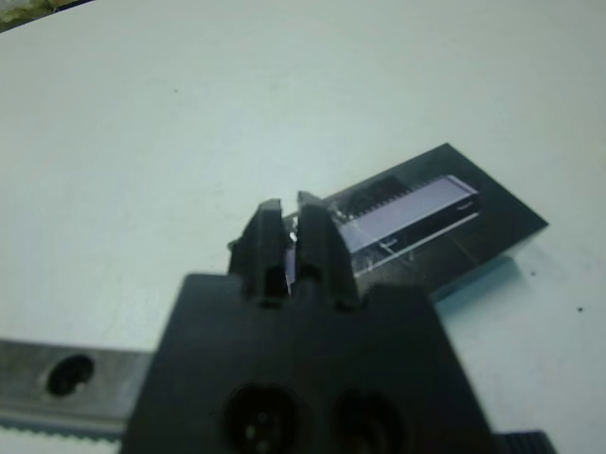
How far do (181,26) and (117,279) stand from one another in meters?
0.268

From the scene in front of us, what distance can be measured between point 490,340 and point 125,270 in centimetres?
15.9

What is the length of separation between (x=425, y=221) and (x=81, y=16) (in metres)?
0.448

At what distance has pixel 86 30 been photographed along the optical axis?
301 millimetres

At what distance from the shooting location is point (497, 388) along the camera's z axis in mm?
96

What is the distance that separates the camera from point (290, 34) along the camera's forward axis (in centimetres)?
24.5

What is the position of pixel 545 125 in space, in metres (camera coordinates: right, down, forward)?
(0.151, -0.060, 0.159)

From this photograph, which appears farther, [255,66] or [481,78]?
[255,66]

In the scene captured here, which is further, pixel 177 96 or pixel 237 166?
pixel 177 96

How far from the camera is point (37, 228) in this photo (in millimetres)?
157

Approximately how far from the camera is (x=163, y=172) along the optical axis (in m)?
0.169

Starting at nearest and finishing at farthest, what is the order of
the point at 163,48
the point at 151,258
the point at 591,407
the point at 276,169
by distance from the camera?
the point at 591,407 → the point at 151,258 → the point at 276,169 → the point at 163,48

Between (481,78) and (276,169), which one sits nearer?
(276,169)

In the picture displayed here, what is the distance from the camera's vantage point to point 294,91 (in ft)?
0.656

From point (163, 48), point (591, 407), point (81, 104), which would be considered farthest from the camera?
point (163, 48)

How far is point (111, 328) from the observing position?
0.396ft

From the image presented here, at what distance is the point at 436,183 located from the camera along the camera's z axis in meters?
0.118

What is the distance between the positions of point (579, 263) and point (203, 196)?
179 mm

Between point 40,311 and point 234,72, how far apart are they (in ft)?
0.659

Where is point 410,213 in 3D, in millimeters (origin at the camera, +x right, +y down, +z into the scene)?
(50, -6, 112)

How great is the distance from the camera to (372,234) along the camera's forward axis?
0.109 metres

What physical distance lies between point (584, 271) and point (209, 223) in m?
0.170

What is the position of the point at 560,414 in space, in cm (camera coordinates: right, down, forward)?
(9.2, 6.3, 8.9)
